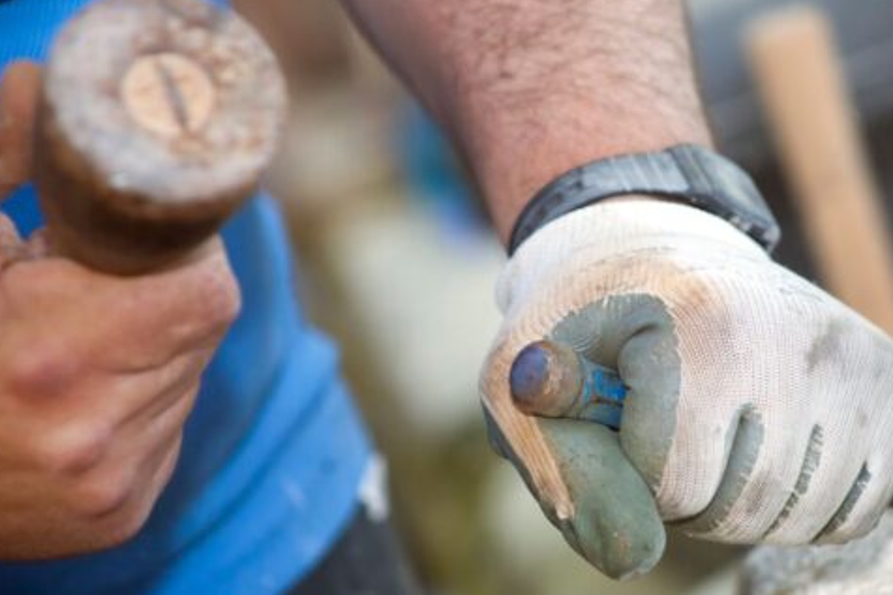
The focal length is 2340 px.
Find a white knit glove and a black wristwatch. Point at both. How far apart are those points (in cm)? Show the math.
White knit glove: pixel (695, 387), depth ≈ 56.6 cm
Black wristwatch: pixel (655, 181), depth ≈ 62.4 cm
Difference in the image plane ≈ 5.2 cm
Depth difference = 62.4 - 56.6 = 5.8 cm
Distance = √(difference in the image plane² + depth difference²) = √(5.2² + 5.8²) = 7.8 cm
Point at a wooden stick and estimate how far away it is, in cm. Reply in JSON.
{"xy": [830, 167], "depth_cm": 112.6}
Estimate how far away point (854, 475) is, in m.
0.581
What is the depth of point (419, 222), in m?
1.352
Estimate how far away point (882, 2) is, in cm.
119.8
